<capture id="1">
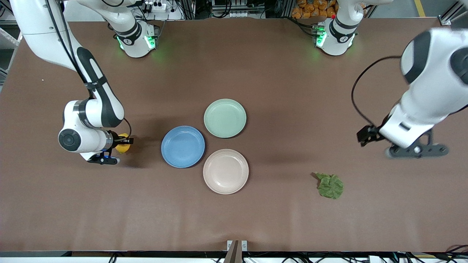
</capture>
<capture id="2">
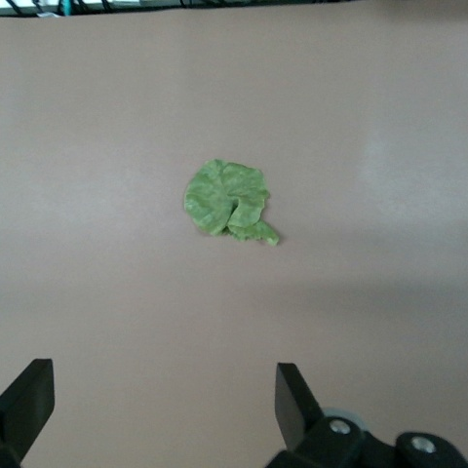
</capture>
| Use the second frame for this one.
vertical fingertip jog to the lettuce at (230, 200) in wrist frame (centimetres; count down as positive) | -8 |
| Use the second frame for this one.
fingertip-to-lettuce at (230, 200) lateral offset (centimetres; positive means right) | +7 |
